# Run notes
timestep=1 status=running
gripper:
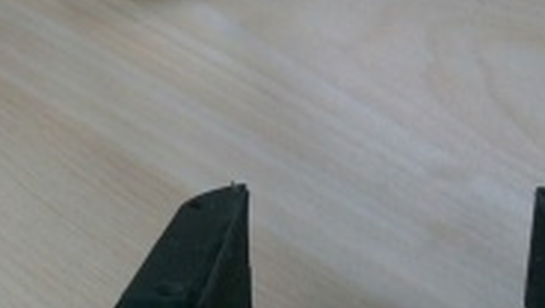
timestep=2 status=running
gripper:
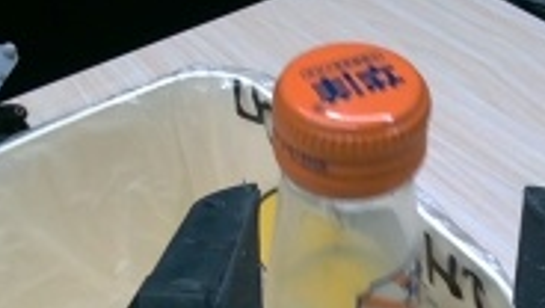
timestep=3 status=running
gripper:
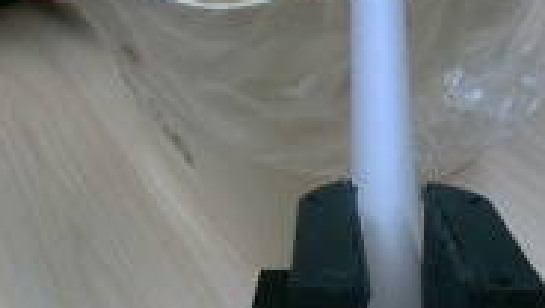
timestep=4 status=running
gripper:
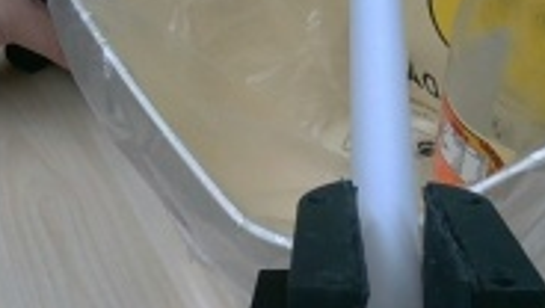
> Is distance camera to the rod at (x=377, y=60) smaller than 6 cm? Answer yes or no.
No
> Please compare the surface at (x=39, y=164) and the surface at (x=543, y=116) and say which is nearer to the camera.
The surface at (x=543, y=116)
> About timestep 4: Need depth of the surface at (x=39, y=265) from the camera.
30.4 cm
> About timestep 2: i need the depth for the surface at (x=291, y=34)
51.7 cm
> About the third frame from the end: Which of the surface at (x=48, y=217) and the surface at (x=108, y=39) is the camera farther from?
The surface at (x=108, y=39)
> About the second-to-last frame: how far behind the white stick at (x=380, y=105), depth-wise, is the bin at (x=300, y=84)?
6.3 cm
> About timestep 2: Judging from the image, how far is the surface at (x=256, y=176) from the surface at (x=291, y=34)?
28.9 cm
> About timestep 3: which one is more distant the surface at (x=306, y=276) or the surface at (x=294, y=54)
The surface at (x=294, y=54)
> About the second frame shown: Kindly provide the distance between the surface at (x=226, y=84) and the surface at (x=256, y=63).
26.0 cm
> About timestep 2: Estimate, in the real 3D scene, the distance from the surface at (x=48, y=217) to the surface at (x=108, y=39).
119.0 cm
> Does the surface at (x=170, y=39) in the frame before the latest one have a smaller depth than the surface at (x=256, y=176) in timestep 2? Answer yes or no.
Yes
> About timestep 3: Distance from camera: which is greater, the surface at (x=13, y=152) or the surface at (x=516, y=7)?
The surface at (x=13, y=152)
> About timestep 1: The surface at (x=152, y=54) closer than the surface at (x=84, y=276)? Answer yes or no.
No
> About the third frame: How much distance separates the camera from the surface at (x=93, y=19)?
24.2 cm
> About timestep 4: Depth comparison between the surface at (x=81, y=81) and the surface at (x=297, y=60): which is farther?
The surface at (x=297, y=60)
